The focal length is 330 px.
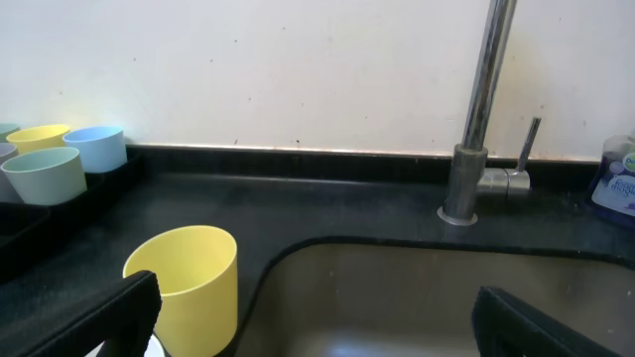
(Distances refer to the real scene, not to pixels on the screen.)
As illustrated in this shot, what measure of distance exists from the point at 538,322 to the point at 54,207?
0.464 meters

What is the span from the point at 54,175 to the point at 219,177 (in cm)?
21.2

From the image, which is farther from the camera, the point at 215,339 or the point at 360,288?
the point at 360,288

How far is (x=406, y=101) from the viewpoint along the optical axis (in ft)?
1.484

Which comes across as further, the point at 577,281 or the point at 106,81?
the point at 106,81

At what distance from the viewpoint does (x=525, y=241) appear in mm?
366

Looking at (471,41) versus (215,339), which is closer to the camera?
(215,339)

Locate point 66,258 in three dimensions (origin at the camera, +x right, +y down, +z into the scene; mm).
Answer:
(-278, 86, 360)

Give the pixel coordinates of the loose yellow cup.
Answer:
[184, 283]

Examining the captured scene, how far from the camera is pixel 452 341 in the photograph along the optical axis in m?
0.379

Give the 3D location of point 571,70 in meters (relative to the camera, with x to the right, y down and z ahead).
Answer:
(0.326, -0.142, 0.411)

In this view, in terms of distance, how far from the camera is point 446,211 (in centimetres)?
40.4

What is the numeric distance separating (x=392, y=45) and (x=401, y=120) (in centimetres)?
10.3

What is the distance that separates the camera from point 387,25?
0.414m

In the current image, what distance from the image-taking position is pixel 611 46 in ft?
1.292

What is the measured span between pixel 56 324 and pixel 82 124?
58.7 centimetres

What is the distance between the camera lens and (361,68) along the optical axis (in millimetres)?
441

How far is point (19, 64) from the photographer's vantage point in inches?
19.81
